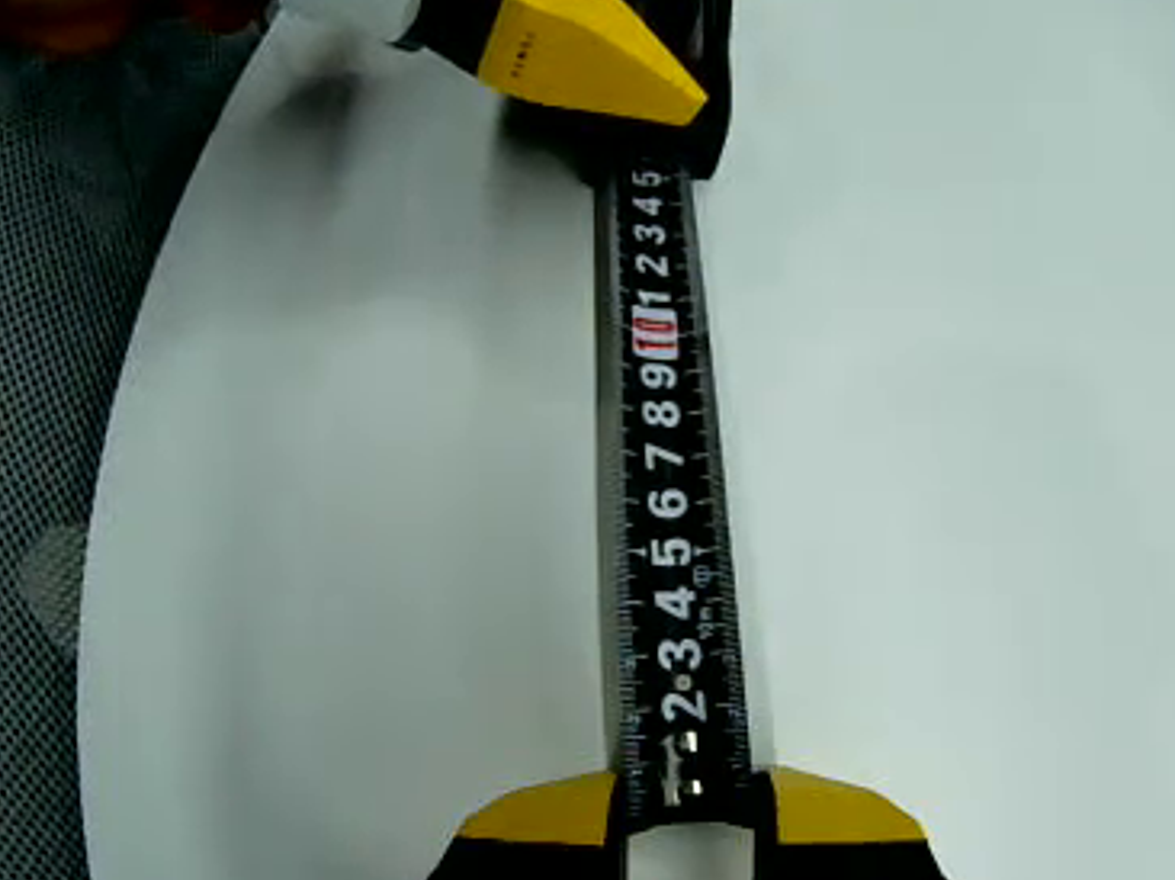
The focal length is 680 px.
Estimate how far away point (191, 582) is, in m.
0.135
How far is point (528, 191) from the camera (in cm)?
17.8
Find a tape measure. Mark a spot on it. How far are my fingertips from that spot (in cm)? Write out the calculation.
Where the fingertips would meet: at (712, 743), depth ≈ 12.5 cm
Tape measure: at (678, 679), depth ≈ 10.9 cm
Ahead = object depth - fingertip depth = 10.9 - 12.5 = -1.6 cm
Right of the fingertips ≈ -0.6 cm
Down from the fingertips ≈ -2.0 cm
Total distance = √(ahead² + right² + down²) = √((-1.6)² + (-0.6)² + (-2.0)²) = 2.6 cm
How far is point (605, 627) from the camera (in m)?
0.131
